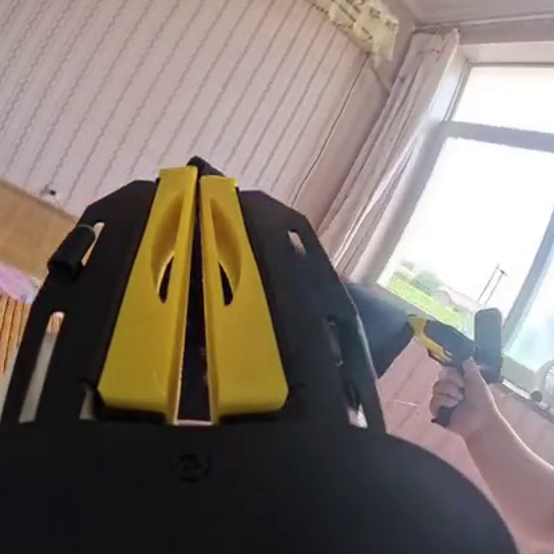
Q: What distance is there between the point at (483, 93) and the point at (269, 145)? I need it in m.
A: 2.10
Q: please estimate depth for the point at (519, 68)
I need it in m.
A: 2.70
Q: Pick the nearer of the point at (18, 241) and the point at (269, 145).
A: point at (18, 241)
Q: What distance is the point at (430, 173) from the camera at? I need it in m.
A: 3.07
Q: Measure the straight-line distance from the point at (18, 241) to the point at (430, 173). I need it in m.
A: 3.06
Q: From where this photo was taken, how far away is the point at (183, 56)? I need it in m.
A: 2.03
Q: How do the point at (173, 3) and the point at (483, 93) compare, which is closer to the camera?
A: point at (173, 3)
